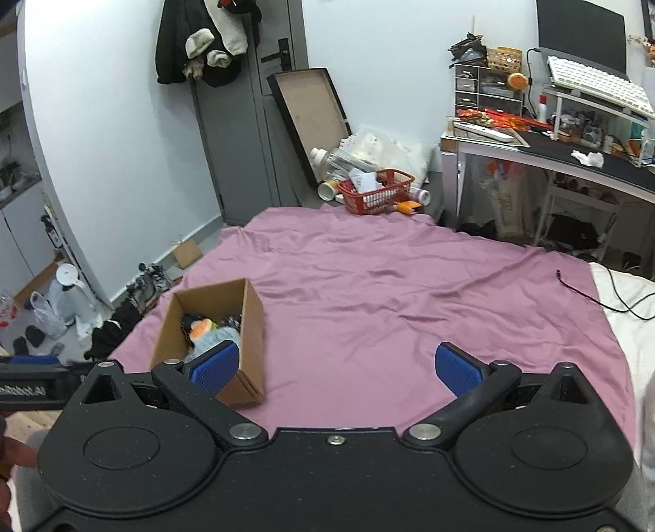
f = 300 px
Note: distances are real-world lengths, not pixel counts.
Straight-line distance, the point at [476, 210] to the point at [178, 390]?
about 1.184 m

Is the point at [112, 209] less than 0.5 m from the camera?
no

In this picture, how far from the camera is the point at [139, 319]?
about 1.015 m

How far are the point at [310, 42] and the point at [75, 260] from each other?
about 1.526 m

What's the depth of the point at [75, 260] in this frame?
about 1.151 m

